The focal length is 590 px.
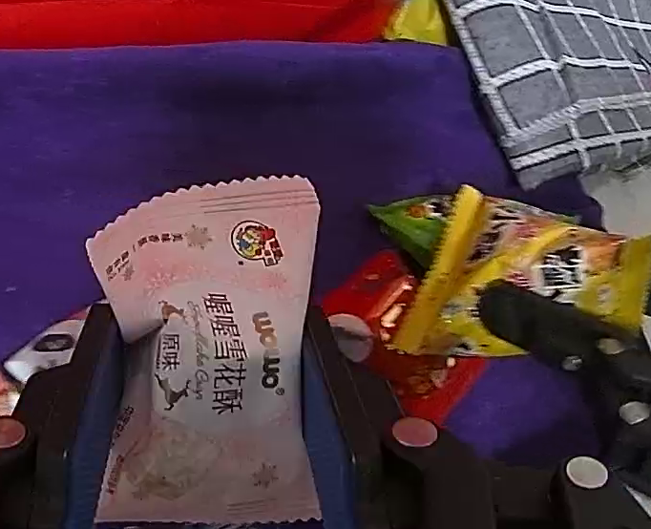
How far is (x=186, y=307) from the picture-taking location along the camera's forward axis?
104 millimetres

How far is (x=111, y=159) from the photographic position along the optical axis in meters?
0.213

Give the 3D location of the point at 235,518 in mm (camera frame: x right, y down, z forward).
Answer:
(-16, 53, 113)

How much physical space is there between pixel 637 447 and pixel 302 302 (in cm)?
8.7

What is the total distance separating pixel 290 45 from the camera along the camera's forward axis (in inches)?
9.26

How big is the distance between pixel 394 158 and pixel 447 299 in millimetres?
99

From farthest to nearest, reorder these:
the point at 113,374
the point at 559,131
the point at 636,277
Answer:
1. the point at 559,131
2. the point at 636,277
3. the point at 113,374

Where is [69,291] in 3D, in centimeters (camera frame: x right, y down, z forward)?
(-8.7, 1.1, 18.8)

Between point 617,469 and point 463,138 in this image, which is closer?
point 617,469

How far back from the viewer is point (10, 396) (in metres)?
0.151

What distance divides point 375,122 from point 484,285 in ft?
0.389

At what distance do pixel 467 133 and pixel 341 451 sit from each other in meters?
0.239

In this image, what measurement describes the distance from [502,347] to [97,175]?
0.521 ft

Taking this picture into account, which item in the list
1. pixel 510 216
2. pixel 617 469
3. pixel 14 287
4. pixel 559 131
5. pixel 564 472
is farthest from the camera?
pixel 559 131

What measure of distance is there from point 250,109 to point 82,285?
0.106 meters

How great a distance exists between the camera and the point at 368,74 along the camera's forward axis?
0.262m

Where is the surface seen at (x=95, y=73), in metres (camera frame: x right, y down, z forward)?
(-0.084, -0.070, 0.197)

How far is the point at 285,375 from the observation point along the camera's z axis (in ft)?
0.348

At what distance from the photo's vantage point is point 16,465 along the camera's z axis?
6.7 cm

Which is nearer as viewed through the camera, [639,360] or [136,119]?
[639,360]

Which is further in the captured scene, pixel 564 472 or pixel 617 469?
pixel 617 469

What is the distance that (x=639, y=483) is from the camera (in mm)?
120

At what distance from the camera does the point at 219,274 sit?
4.28 inches
